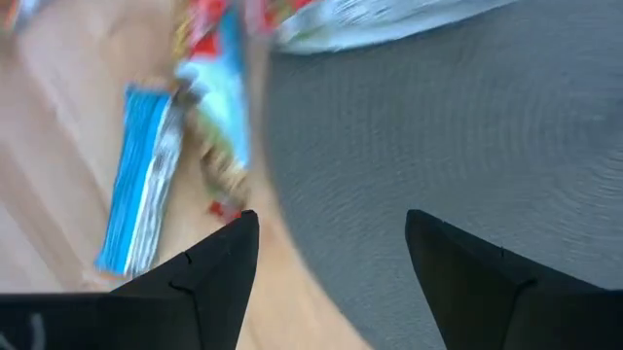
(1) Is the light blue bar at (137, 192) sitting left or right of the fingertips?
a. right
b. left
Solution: b
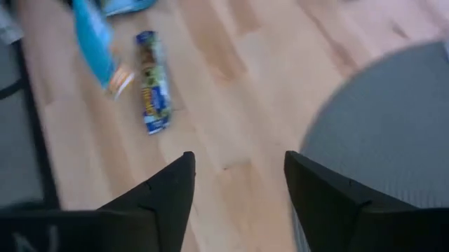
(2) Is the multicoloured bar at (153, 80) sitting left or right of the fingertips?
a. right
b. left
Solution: b
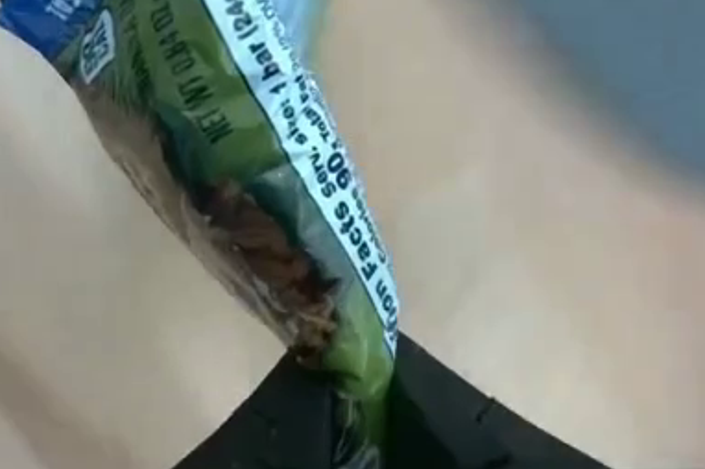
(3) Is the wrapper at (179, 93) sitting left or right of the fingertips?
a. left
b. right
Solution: a
